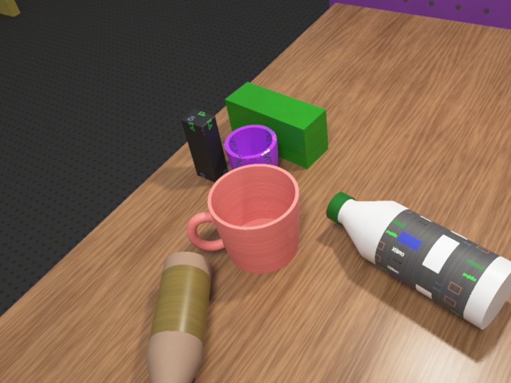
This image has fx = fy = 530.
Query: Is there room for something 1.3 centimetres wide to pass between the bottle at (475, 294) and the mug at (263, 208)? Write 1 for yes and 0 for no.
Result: 1
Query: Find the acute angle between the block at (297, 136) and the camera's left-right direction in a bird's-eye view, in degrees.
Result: 40
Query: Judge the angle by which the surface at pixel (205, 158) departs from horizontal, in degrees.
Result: 90
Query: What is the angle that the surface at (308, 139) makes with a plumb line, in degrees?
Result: 0
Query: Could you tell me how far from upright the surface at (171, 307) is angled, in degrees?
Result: 86
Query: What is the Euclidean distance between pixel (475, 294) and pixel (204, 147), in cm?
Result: 31.3
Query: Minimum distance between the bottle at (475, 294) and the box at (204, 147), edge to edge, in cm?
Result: 15.0
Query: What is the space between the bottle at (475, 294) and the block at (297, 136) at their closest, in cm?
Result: 8.7
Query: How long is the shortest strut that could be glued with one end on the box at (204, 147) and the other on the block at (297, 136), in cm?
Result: 5.3
